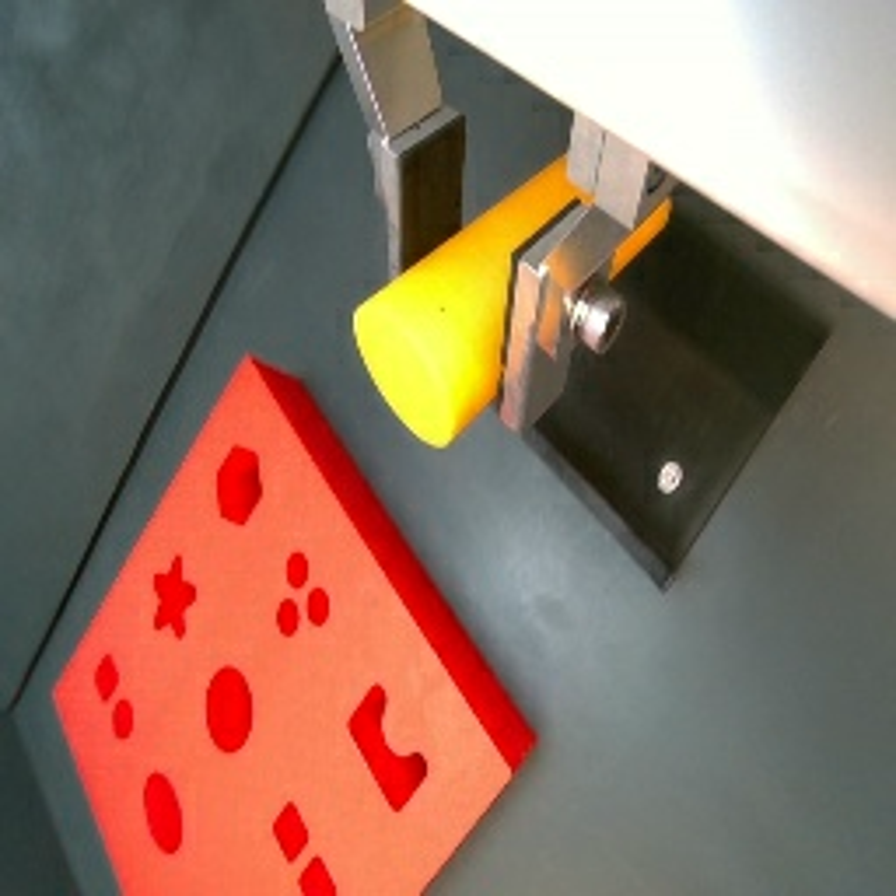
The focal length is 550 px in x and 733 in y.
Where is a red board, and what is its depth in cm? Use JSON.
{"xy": [267, 691], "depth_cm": 29.9}
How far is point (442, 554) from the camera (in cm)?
31.9
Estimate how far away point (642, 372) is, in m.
0.277
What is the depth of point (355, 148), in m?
0.371
